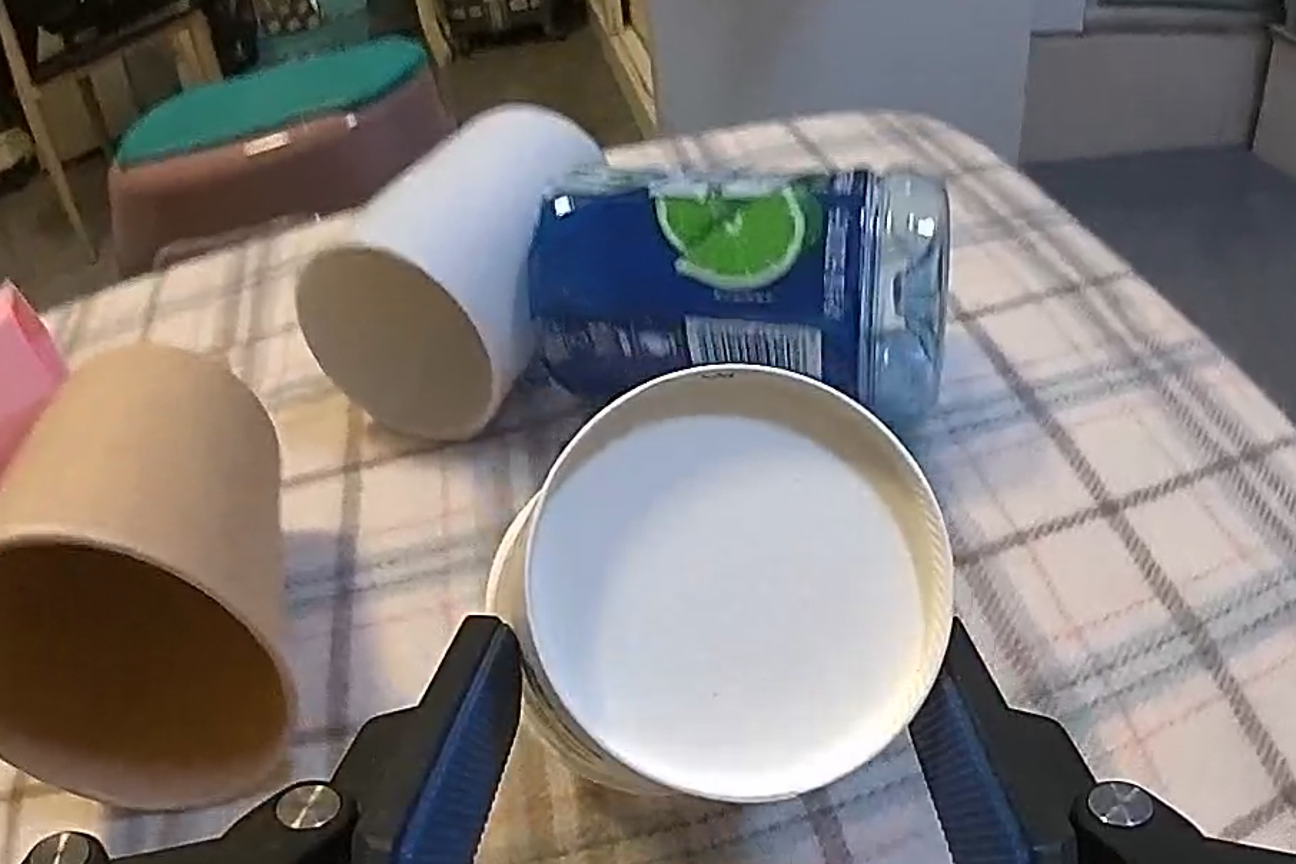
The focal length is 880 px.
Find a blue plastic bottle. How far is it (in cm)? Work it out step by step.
Pixel: (651, 269)
Edge pixels: (530, 277), (944, 301)
Size in pixels = sqrt((944 - 530)^2 + (301 - 277)^2) = 415 px
Actual size: about 10.9 cm
Depth = focal length * actual size / size in pixels = 880 * 10.9 / 415 = 23.1 cm
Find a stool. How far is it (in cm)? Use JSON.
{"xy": [316, 133], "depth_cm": 64.2}
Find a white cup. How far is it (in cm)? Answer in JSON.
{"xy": [412, 315], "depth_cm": 23.3}
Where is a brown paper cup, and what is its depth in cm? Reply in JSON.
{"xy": [102, 631], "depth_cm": 19.1}
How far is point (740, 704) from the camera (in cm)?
10.3
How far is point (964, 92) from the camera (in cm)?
130.6
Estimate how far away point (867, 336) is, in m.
0.217
